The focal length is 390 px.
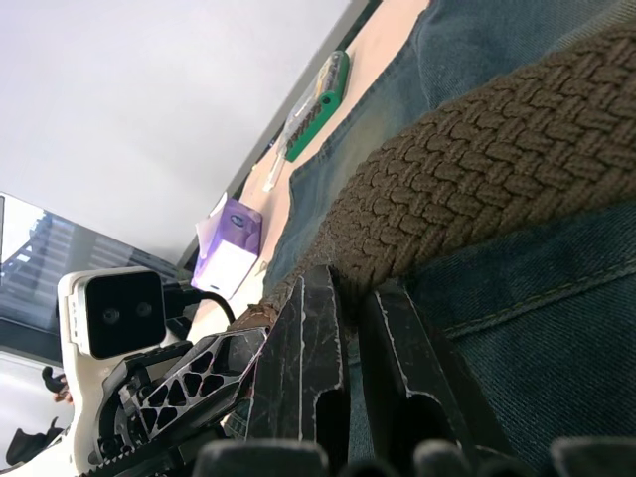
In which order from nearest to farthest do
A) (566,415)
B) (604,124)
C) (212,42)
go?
(604,124)
(566,415)
(212,42)

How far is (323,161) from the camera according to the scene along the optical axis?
0.447 meters

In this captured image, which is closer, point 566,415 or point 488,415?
point 488,415

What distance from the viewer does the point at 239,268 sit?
0.548 m

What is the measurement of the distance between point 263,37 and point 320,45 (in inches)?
4.39

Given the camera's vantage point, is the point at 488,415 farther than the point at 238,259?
No

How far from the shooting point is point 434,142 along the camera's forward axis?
0.297 feet

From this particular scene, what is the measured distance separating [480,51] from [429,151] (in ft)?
0.614

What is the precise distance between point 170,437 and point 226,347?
1.55 inches

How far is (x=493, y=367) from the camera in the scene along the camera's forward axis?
0.463 feet

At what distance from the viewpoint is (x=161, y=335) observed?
0.663ft

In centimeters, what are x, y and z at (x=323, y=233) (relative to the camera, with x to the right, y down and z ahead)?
(0.1, -0.1, 10.2)

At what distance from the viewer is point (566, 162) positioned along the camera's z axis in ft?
0.254

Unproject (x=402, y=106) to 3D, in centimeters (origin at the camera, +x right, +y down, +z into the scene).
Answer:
(6.8, -10.5, 31.4)

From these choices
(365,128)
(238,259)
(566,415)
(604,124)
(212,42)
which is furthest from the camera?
(212,42)

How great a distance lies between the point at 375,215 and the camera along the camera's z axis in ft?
0.299

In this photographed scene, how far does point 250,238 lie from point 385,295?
19.38 inches

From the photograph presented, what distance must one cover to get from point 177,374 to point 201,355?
0.014m

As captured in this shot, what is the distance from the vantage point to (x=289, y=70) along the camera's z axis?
775mm

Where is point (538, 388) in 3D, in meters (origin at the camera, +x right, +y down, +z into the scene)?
(0.071, 0.049, 0.125)

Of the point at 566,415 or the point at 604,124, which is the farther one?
the point at 566,415

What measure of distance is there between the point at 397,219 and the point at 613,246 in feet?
0.267

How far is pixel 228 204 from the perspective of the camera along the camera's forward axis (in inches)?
23.18
